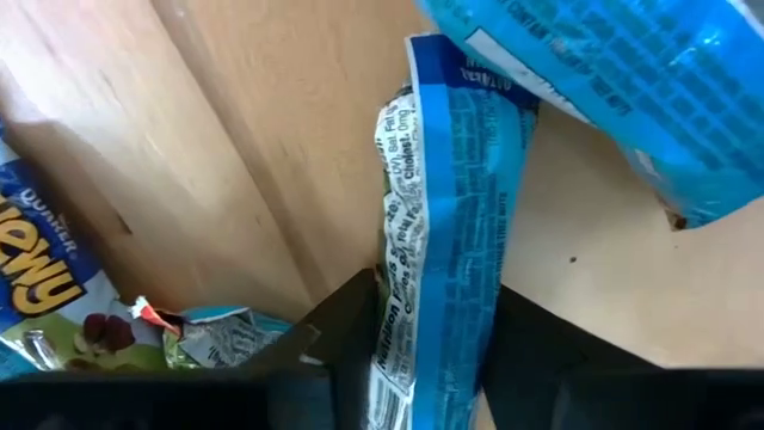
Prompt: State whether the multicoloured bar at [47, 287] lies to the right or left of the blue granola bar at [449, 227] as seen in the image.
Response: left

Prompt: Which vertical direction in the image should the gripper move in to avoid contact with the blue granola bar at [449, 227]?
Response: down

